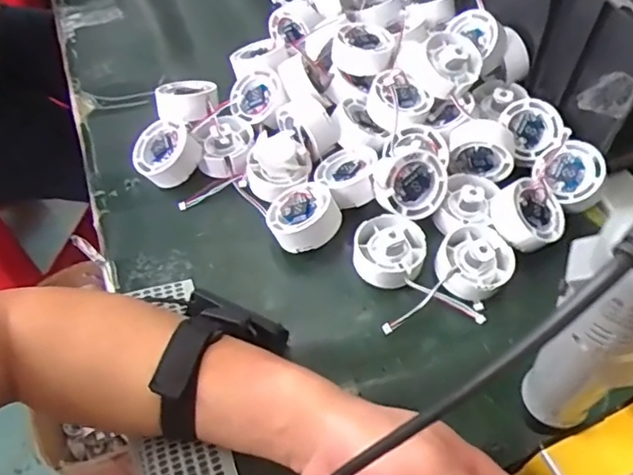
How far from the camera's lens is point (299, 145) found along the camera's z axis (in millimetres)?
491

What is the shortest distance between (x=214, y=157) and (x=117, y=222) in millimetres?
96

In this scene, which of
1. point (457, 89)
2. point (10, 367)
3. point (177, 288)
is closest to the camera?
point (10, 367)

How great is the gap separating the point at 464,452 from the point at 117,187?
358 millimetres

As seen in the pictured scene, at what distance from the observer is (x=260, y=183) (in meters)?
0.492

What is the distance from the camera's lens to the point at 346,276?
0.458 meters

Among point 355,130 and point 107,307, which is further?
point 355,130

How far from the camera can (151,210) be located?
0.492 m

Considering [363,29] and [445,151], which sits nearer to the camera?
[445,151]

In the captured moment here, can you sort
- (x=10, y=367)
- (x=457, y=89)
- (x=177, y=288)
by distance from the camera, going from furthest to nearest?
(x=457, y=89)
(x=177, y=288)
(x=10, y=367)

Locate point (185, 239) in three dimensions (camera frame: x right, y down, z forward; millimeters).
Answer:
(-106, 2, 473)

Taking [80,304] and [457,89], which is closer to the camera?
[80,304]

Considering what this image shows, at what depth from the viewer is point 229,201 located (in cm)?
49.8

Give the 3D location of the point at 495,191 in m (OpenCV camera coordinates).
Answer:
(0.145, -0.037, 0.471)

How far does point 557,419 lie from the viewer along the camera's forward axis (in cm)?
29.4

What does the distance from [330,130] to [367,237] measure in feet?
0.342

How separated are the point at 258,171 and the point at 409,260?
14.6cm

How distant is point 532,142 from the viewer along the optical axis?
505 mm

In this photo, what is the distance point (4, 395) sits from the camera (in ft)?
1.229

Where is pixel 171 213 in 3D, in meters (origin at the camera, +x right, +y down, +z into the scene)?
(-0.121, -0.020, 0.489)

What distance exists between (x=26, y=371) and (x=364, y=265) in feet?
0.791

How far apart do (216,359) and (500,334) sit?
8.31 inches

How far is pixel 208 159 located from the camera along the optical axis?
499 millimetres
